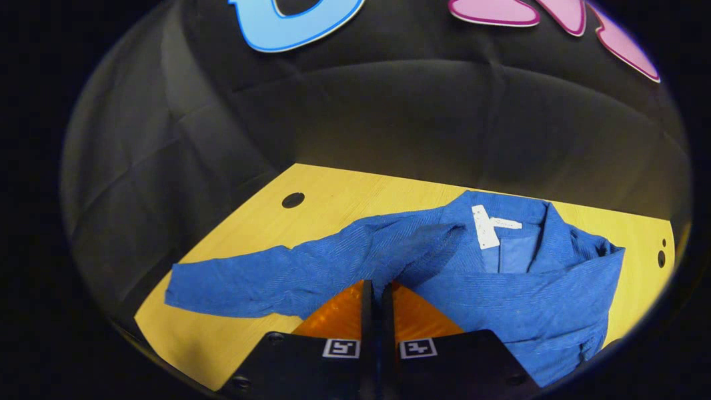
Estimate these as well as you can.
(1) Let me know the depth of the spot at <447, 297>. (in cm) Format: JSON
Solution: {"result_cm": 17.9}
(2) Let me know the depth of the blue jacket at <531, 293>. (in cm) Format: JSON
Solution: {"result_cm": 15.1}
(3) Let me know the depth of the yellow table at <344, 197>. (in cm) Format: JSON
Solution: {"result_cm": 41.0}
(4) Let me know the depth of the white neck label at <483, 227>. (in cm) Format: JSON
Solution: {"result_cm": 26.3}
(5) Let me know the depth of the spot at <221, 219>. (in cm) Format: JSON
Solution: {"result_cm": 70.7}
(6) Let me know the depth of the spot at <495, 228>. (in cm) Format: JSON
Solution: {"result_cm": 25.5}
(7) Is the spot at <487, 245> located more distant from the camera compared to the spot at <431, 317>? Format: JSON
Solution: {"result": true}
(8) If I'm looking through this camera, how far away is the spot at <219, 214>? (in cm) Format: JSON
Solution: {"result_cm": 69.0}
